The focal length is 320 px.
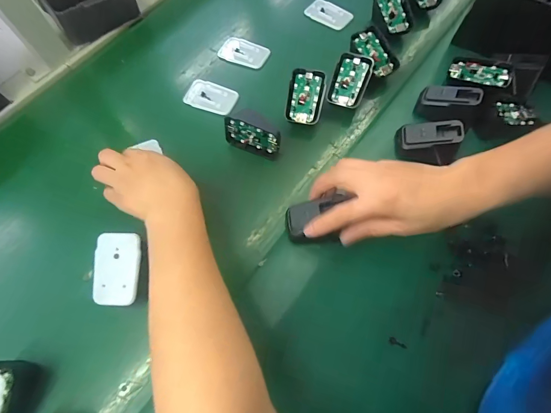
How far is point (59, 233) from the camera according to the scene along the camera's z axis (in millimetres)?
438

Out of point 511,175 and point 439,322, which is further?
point 439,322

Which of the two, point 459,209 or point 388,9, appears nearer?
point 459,209

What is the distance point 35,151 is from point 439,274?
53.5cm

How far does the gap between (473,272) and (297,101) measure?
0.28 metres

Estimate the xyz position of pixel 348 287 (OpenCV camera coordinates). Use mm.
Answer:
(75, 84, 331)

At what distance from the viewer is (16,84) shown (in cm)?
44.4

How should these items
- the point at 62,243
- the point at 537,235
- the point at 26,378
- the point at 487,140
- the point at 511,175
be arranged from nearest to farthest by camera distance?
the point at 511,175 → the point at 26,378 → the point at 537,235 → the point at 487,140 → the point at 62,243

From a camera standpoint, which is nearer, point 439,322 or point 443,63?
point 439,322

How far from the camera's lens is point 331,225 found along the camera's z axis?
29.7 centimetres

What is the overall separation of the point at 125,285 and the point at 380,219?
0.25m

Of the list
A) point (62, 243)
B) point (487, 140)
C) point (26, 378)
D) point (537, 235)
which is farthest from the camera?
point (62, 243)

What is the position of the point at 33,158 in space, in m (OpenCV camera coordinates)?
(-0.335, -0.067, 0.442)

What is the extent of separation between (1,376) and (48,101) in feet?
1.16

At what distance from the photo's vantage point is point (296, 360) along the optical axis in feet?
0.94

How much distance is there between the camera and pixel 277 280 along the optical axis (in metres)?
0.33

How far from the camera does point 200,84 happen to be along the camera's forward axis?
43.6cm

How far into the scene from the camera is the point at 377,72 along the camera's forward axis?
420 millimetres

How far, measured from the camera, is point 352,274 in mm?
336

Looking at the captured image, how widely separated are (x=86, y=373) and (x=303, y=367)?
23.3 centimetres

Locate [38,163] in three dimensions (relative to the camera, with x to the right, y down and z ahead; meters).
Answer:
(-0.331, -0.060, 0.445)

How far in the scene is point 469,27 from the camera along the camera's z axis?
42.7 cm

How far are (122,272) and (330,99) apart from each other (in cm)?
31.2
